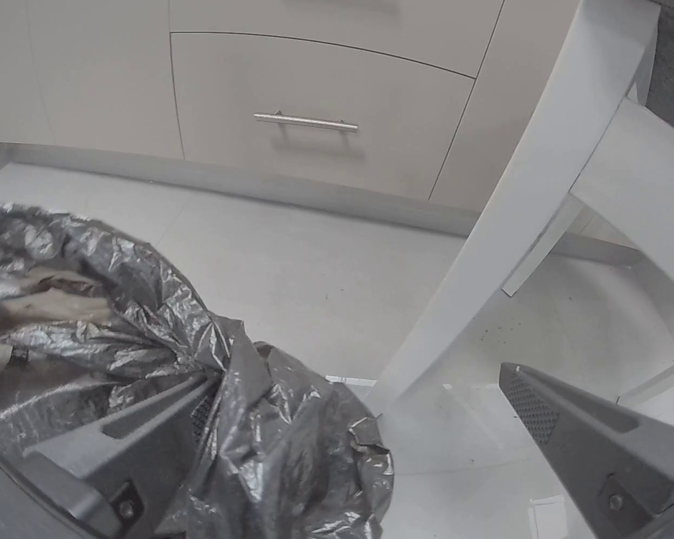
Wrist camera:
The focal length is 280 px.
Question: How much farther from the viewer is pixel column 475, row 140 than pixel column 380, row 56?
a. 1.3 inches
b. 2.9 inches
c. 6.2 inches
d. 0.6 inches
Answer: b

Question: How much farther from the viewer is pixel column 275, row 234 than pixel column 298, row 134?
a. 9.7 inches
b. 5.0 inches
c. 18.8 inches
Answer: b

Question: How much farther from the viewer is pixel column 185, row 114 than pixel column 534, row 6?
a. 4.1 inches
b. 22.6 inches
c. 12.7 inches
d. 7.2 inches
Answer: d

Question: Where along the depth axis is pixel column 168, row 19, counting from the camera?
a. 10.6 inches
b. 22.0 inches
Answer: a

